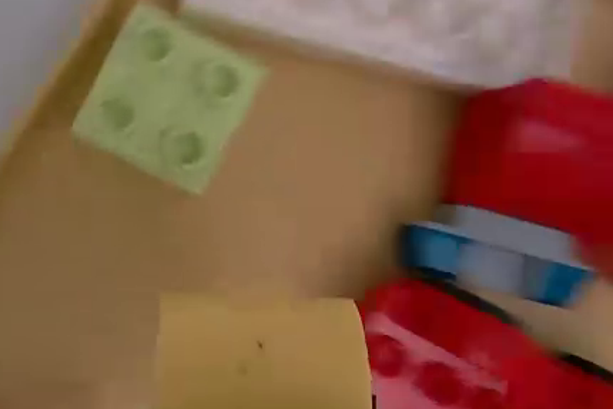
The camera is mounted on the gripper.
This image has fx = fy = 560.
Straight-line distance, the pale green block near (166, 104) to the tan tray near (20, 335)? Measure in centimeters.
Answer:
7
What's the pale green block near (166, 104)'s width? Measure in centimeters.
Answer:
3
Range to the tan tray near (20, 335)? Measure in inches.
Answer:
5
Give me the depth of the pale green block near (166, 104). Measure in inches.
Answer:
5
